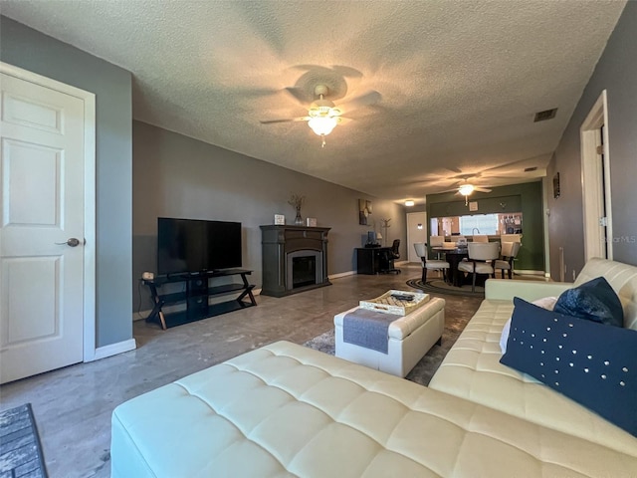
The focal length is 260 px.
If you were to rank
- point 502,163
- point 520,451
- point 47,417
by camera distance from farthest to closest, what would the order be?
point 502,163 → point 47,417 → point 520,451

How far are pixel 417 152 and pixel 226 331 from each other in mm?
4047

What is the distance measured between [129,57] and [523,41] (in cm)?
319

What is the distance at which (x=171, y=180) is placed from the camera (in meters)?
3.66

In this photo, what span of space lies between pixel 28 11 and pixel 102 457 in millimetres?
2812

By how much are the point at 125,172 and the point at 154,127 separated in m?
1.45

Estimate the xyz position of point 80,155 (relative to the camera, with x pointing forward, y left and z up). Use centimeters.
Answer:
(214, 195, 68)

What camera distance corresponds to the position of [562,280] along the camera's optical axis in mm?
4242

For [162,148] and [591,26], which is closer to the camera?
[591,26]

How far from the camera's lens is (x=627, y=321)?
3.46 feet

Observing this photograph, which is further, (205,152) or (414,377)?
(205,152)

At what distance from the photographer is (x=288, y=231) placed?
4.83 m

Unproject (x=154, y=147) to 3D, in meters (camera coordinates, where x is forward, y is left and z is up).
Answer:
(3.48, 2.17, 1.21)

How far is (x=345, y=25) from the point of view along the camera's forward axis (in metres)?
1.86

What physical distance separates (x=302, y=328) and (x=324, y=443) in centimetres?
226

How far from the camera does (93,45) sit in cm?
210

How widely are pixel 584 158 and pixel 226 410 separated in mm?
3949

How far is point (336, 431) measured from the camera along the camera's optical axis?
76 cm

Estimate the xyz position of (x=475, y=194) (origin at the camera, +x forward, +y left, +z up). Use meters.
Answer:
(7.77, -4.64, 1.31)

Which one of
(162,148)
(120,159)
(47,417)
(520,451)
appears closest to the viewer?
(520,451)

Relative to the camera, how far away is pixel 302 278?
5367 mm

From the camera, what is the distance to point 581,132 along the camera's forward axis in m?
2.82

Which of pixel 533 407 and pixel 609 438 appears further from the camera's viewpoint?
pixel 533 407
